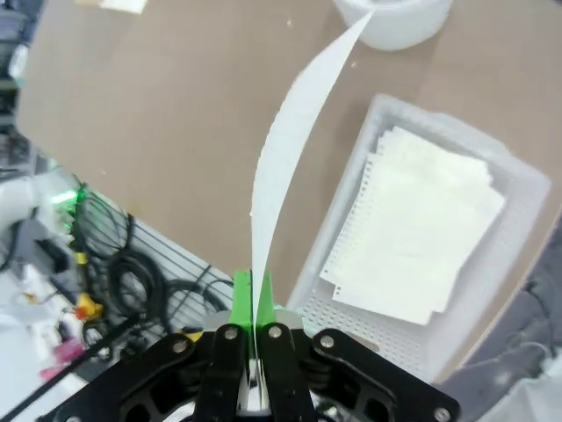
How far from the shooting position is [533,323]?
1.072m

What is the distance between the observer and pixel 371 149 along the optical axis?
1.235 ft

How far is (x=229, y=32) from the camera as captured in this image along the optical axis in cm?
40.8

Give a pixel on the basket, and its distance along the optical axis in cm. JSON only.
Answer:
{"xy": [526, 190], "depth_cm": 28.4}

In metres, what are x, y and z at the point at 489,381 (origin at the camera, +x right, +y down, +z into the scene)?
(1.031, 0.802, 1.189)

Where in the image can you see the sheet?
(294, 140)

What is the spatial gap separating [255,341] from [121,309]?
840 mm

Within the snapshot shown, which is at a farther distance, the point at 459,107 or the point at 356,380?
the point at 459,107

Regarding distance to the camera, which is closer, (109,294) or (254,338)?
(254,338)

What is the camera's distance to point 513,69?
0.956 ft

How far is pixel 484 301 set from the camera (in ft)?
0.977

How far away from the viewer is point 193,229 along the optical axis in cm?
50.2

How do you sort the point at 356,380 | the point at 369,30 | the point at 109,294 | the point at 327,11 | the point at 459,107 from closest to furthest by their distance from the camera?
the point at 356,380
the point at 369,30
the point at 459,107
the point at 327,11
the point at 109,294

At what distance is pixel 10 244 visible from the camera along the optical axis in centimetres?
65.2

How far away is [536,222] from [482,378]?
134.4 cm

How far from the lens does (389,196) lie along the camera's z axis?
0.382m

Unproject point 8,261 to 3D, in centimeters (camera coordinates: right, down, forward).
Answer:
(-76.4, 12.1, 65.5)

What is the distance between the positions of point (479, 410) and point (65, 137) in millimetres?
2036

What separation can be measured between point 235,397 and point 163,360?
0.101 ft
